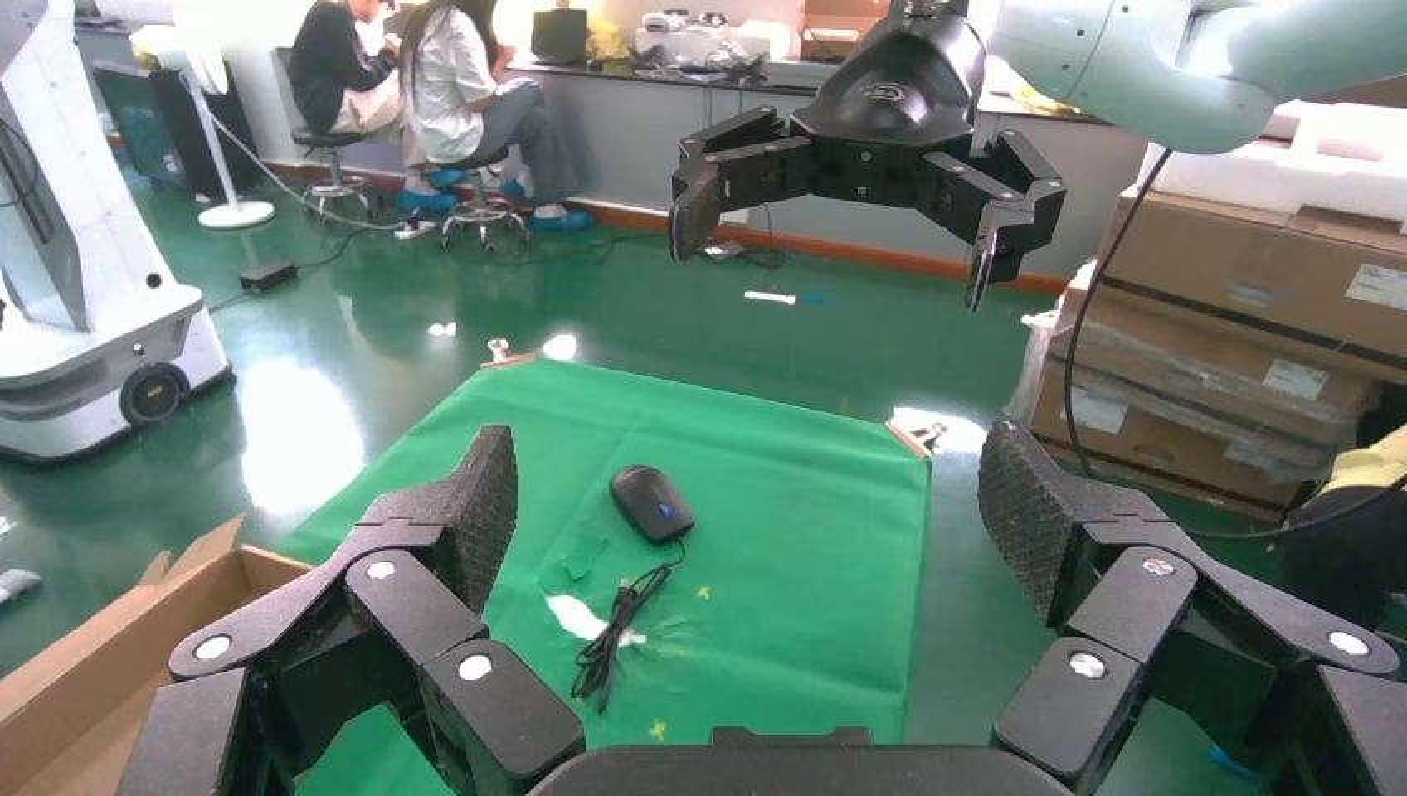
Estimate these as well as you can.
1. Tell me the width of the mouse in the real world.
Maybe 0.06 metres.
